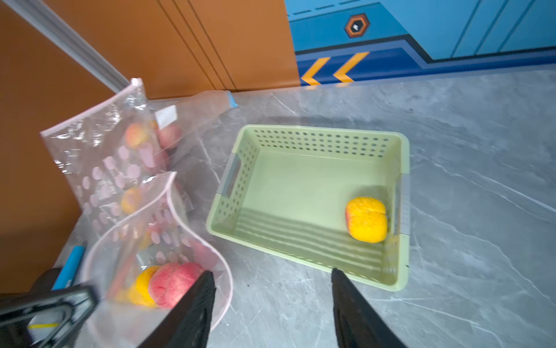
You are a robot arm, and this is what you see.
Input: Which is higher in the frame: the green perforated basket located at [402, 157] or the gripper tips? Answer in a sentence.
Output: In the frame, the green perforated basket located at [402, 157] appears higher than the gripper tips.
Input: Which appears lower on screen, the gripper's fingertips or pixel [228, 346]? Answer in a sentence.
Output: Pixel [228, 346] is lower in the 2D image.
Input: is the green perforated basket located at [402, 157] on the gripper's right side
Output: yes
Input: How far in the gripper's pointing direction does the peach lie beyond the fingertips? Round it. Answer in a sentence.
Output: The forward offset of the peach from the gripper's fingertips along the gripper's pointing direction is 17 cm.
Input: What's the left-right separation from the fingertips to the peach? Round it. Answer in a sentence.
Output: Seen from the wrist camera, the peach is offset from the fingertips by 14 cm to the right.
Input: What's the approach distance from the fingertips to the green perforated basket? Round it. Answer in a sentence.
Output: The along-axis distance from the fingertips to the green perforated basket works out to 20 cm.
